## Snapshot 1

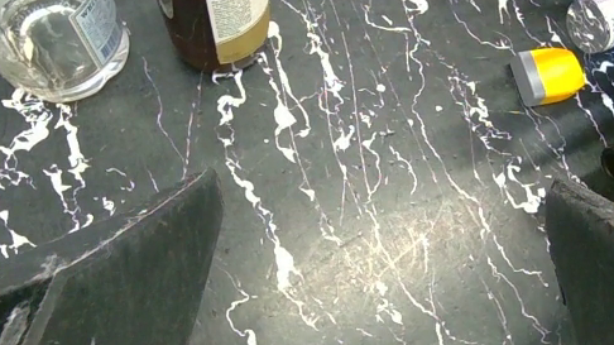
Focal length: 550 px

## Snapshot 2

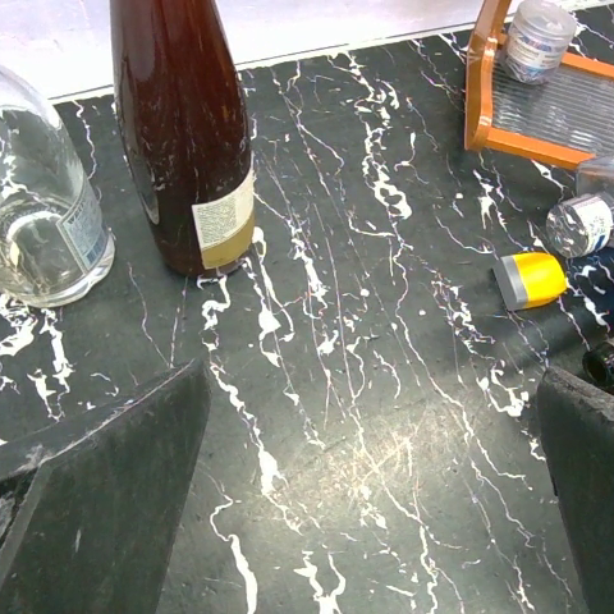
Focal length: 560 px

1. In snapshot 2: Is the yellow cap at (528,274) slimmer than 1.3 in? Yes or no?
No.
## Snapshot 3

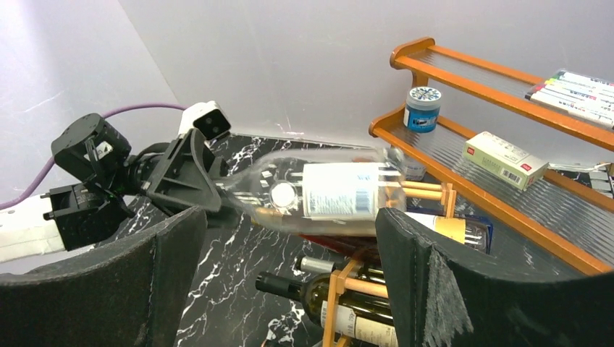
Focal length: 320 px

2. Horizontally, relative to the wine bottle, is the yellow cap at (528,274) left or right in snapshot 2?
right
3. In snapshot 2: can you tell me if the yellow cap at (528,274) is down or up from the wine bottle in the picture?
down
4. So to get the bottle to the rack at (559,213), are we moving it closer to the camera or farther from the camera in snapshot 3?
farther
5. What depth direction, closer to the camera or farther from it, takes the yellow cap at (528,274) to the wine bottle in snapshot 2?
closer
